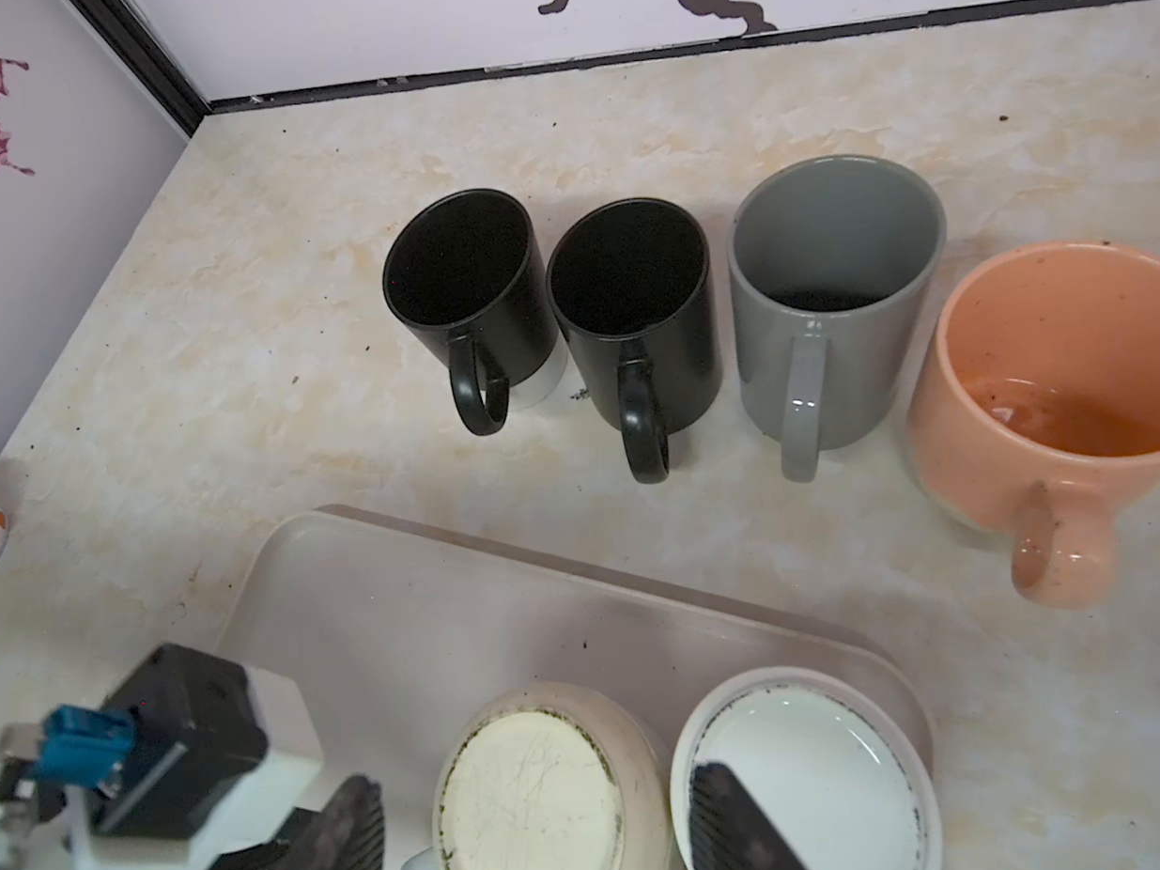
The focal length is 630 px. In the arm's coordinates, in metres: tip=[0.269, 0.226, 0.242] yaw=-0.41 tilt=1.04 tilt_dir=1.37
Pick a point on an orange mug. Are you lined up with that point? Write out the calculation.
Orange mug: at (1081, 381)
Spot straight below the gripper: (701, 828)
Gap right in the picture ≈ 0.194 m
Gap up in the picture ≈ 0.161 m
Picture right, in the arm's axes = (cos(yaw), sin(yaw)) = (cos(-0.41), sin(-0.41)) = (0.917, -0.399)
Picture up, in the arm's axes = (-sin(yaw), cos(yaw)) = (0.399, 0.917)
Move = gap right · picture right + gap up · picture up = 0.194 · (0.917, -0.399) + 0.161 · (0.399, 0.917) = (0.242, 0.070) m
Target = tip + move = (0.269, 0.226) + (0.242, 0.070) = (0.511, 0.296) m
Length of the move = √(0.242² + 0.070²) = 0.252 m
Lined up (within 0.02 m)? 0.252 ≥ 0.02, so no
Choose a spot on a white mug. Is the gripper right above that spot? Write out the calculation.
White mug: at (549, 862)
Spot straight below the gripper: (701, 828)
Gap right in the picture ≈ -0.040 m
Gap up in the picture ≈ -0.010 m
Picture right, in the arm's axes = (cos(yaw), sin(yaw)) = (cos(-0.41), sin(-0.41)) = (0.917, -0.399)
Picture up, in the arm's axes = (-sin(yaw), cos(yaw)) = (0.399, 0.917)
Move = gap right · picture right + gap up · picture up = -0.040 · (0.917, -0.399) + (-0.010) · (0.399, 0.917) = (-0.041, 0.007) m
Target = tip + move = (0.269, 0.226) + (-0.041, 0.007) = (0.228, 0.233) m
Length of the move = √((-0.041)² + 0.007²) = 0.042 m
Lined up (within 0.02 m)? 0.042 ≥ 0.02, so no
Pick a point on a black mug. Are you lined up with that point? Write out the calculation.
Black mug: at (630, 260)
Spot straight below the gripper: (701, 828)
Gap right in the picture ≈ 0.006 m (measured parallel to the ground, though from here the point appears left of the landing spot)
Gap up in the picture ≈ 0.250 m
Picture right, in the arm's axes = (cos(yaw), sin(yaw)) = (cos(-0.41), sin(-0.41)) = (0.917, -0.399)
Picture up, in the arm's axes = (-sin(yaw), cos(yaw)) = (0.399, 0.917)
Move = gap right · picture right + gap up · picture up = 0.006 · (0.917, -0.399) + 0.250 · (0.399, 0.917) = (0.105, 0.227) m
Target = tip + move = (0.269, 0.226) + (0.105, 0.227) = (0.374, 0.453) m
Length of the move = √(0.105² + 0.227²) = 0.250 m
Lined up (within 0.02 m)? 0.250 ≥ 0.02, so no
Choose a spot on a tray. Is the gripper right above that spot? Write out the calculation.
Tray: at (411, 620)
Spot straight below the gripper: (701, 828)
Gap right in the picture ≈ -0.150 m
Gap up in the picture ≈ 0.101 m
Picture right, in the arm's axes = (cos(yaw), sin(yaw)) = (cos(-0.41), sin(-0.41)) = (0.917, -0.399)
Picture up, in the arm's axes = (-sin(yaw), cos(yaw)) = (0.399, 0.917)
Move = gap right · picture right + gap up · picture up = -0.150 · (0.917, -0.399) + 0.101 · (0.399, 0.917) = (-0.097, 0.152) m
Target = tip + move = (0.269, 0.226) + (-0.097, 0.152) = (0.172, 0.378) m
Length of the move = √((-0.097)² + 0.152²) = 0.180 m
Lined up (within 0.02 m)? 0.180 ≥ 0.02, so no
